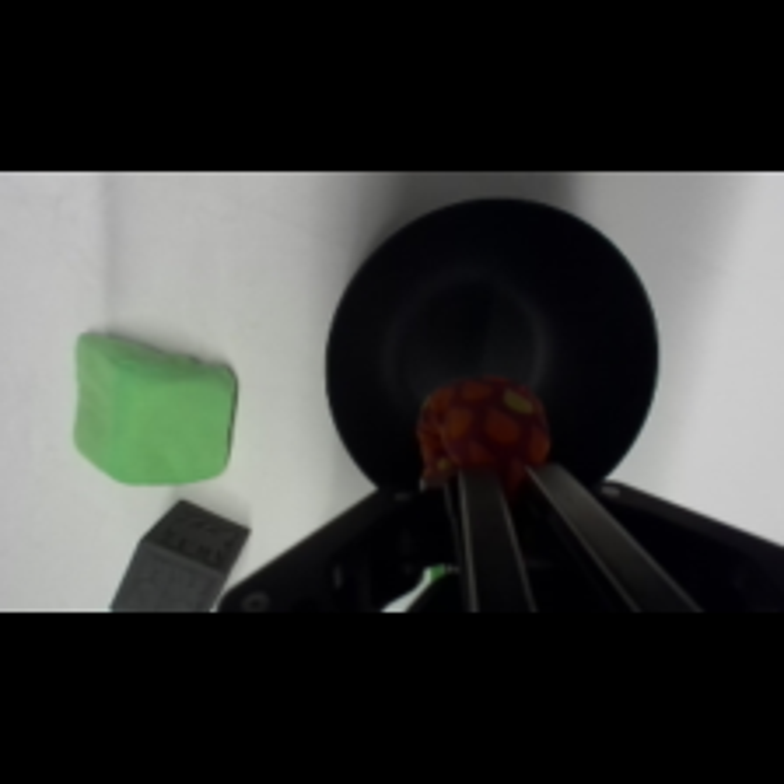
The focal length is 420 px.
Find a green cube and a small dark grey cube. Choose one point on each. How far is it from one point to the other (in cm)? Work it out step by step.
Green cube: pixel (145, 414), depth ≈ 24.6 cm
Small dark grey cube: pixel (183, 565), depth ≈ 25.9 cm
Gap across the image ≈ 9.4 cm
Depth gap = 25.9 − 24.6 = 1.3 cm
Straight-line distance = √(gap across the image² + depth gap²) = √(9.4² + 1.3²) = 9.5 cm
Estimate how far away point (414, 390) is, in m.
0.28
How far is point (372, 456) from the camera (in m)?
0.24
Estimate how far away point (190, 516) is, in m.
0.29
